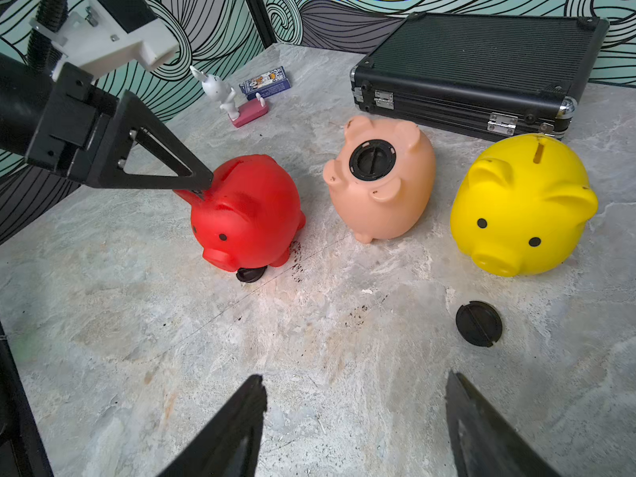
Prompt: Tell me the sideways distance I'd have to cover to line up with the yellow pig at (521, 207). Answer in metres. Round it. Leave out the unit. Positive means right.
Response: +0.12

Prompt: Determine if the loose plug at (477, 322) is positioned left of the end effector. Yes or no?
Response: No

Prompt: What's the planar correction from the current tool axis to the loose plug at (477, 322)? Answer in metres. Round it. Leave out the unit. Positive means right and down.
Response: [+0.12, +0.09]

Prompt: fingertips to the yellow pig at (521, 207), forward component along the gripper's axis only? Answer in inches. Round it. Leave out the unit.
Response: 5

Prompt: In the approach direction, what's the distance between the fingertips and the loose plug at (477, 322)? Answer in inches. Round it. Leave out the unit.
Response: 5

